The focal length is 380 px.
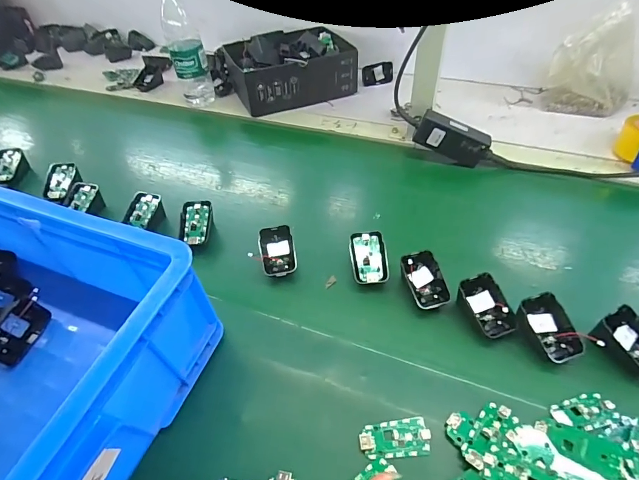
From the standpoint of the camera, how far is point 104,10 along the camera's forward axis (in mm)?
1110

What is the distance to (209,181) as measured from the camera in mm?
655

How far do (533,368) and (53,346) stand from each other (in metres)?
0.543

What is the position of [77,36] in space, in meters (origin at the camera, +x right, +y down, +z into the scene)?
(-0.723, -0.606, 1.147)

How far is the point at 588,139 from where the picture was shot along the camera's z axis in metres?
0.676

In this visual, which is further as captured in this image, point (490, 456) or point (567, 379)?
point (567, 379)

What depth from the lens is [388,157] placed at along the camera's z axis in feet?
3.228

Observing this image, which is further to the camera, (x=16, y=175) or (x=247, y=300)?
(x=16, y=175)

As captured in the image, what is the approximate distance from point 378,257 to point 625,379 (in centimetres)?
28.4

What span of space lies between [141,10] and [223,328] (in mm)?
1062

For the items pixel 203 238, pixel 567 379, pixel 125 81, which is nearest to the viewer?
pixel 567 379

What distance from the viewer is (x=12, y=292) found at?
1.608 ft

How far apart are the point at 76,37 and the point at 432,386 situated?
53.47 inches

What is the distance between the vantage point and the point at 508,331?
1.373ft

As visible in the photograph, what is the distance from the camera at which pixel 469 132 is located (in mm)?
612

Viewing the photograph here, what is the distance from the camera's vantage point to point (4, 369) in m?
0.431

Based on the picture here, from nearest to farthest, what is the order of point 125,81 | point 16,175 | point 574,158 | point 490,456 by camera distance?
point 490,456 → point 574,158 → point 16,175 → point 125,81

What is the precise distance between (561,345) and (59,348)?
56.6 cm

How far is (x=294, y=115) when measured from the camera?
2.577 ft

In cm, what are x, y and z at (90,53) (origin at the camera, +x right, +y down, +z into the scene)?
(-66.5, -54.2, 111.6)

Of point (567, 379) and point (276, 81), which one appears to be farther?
point (276, 81)

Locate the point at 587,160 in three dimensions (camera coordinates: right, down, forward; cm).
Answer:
(43.6, -12.9, 62.4)

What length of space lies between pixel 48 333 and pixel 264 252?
0.275 m
